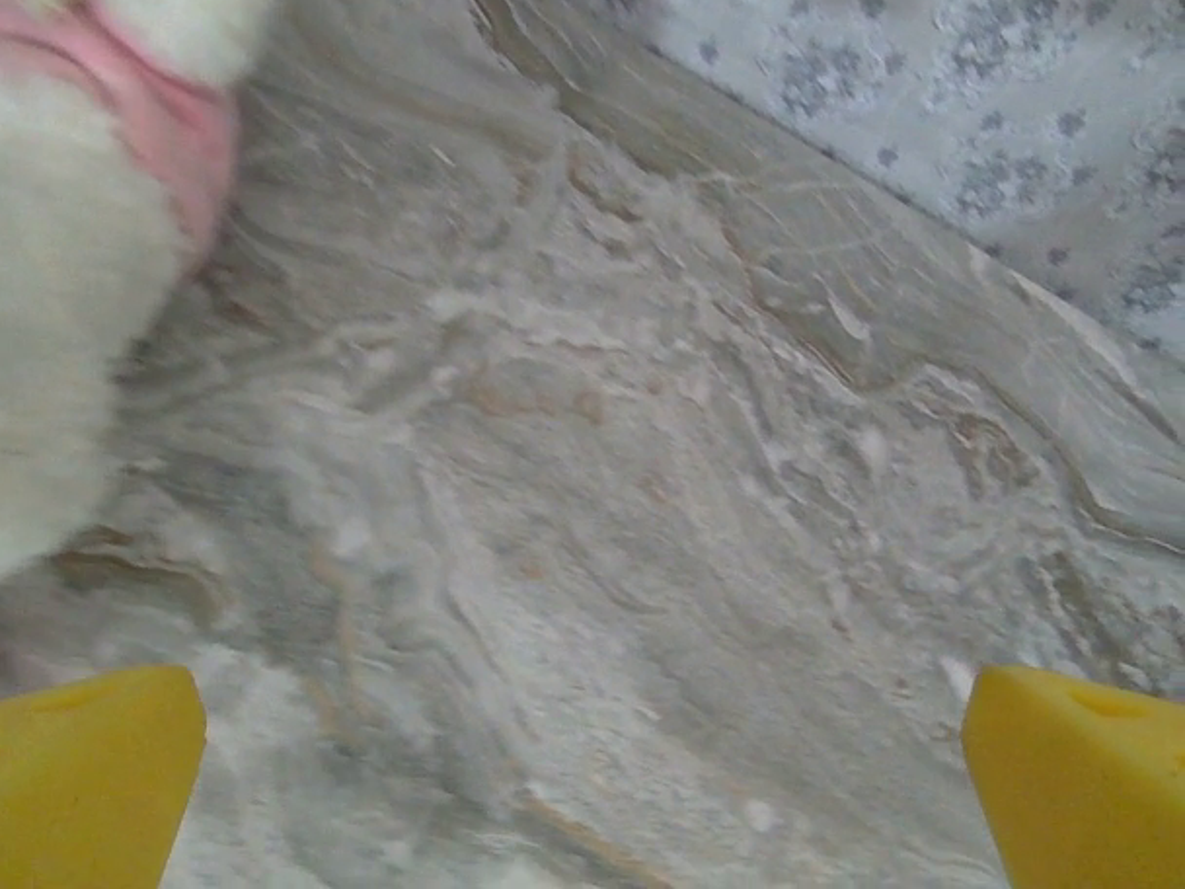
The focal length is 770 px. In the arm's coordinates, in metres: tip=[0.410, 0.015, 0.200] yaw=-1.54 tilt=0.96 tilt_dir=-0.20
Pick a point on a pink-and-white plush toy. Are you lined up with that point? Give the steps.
Pink-and-white plush toy: pixel (36, 303)
Spot straight below the gripper: (409, 774)
Gap right in the image ~ -0.110 m
Gap up in the image ~ 0.098 m
Image right, in the arm's axes = (cos(yaw), sin(yaw)) = (cos(-1.54), sin(-1.54)) = (0.031, -1.000)
Image up, in the arm's axes = (-sin(yaw), cos(yaw)) = (1.000, 0.031)
Move = gap right * image right + gap up * image up = -0.110 * (0.031, -1.000) + 0.098 * (1.000, 0.031) = (0.095, 0.113) m
New position = tip + move = (0.410, 0.015) + (0.095, 0.113) = (0.505, 0.128) m
Distance to move = sqrt(0.095**2 + 0.113**2) = 0.148 m
Lined up (within 0.02 m)? 0.148 >= 0.02, so no
